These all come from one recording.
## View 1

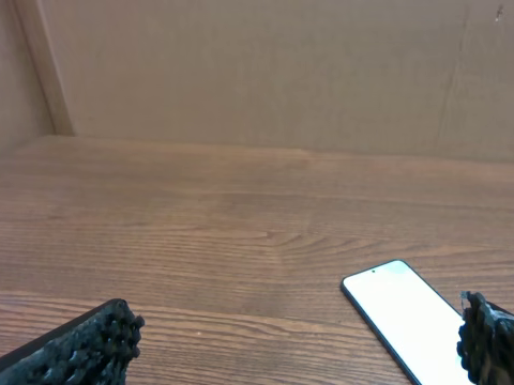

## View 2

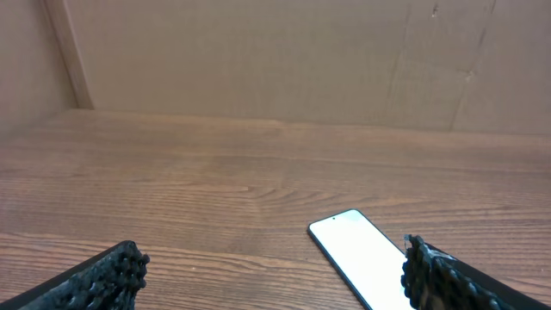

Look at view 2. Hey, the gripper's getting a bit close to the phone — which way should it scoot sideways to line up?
Right
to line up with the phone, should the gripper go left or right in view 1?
Right
